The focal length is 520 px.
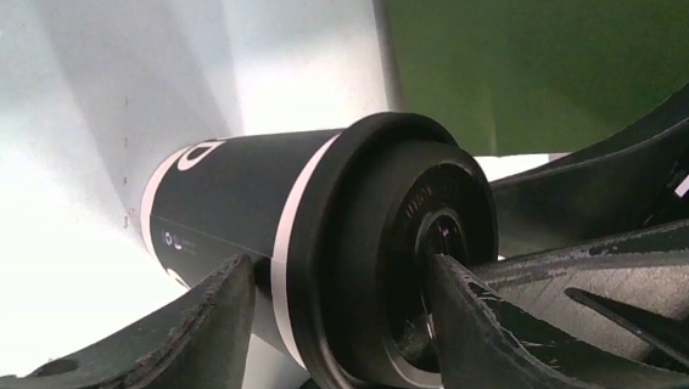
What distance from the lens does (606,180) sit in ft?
0.615

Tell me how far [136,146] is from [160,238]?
4.0 centimetres

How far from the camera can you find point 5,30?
0.552 ft

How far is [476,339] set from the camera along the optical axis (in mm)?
92

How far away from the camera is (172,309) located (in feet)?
0.333

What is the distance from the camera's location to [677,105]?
191mm

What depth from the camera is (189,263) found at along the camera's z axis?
17.7cm

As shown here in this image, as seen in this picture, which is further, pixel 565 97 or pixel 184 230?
pixel 565 97

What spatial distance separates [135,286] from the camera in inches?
8.38

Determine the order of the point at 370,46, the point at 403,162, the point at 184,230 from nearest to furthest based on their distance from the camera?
the point at 403,162 → the point at 184,230 → the point at 370,46

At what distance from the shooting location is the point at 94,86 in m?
0.192

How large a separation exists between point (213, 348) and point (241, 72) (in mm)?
170

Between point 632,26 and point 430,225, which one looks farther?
point 632,26

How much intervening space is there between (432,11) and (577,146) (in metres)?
0.115

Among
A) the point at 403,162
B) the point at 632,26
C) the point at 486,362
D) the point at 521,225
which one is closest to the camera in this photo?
the point at 486,362

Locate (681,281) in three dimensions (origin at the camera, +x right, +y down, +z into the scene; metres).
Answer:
(0.096, 0.025, 0.147)

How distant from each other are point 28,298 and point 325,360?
4.57 inches

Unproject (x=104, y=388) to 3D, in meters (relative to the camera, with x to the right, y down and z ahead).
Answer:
(-0.027, 0.022, 0.058)

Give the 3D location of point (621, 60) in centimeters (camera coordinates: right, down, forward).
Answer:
(13.8, -6.7, 25.9)

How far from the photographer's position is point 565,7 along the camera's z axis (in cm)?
26.2

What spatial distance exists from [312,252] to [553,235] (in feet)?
0.364

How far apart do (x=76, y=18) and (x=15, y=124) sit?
4.3cm

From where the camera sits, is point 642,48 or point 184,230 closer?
point 184,230
